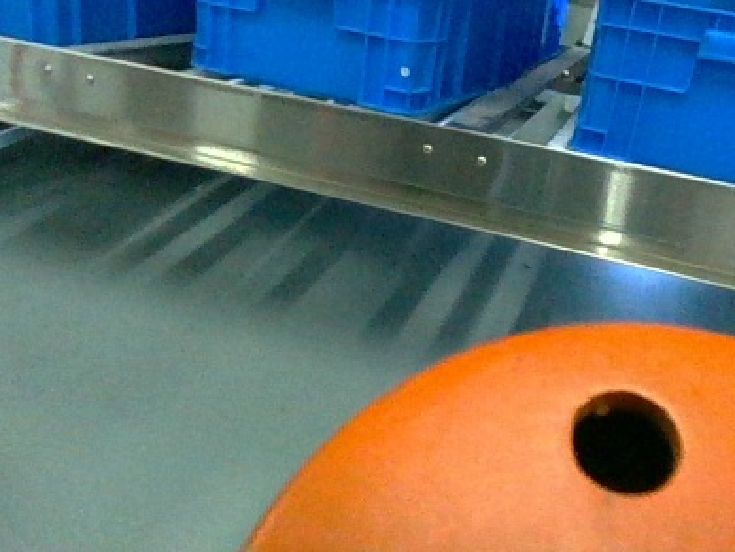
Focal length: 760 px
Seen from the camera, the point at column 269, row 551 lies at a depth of 0.072 m.
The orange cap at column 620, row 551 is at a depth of 0.064 m.
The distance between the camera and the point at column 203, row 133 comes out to 0.865 m.
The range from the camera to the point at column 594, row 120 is 0.750 m.
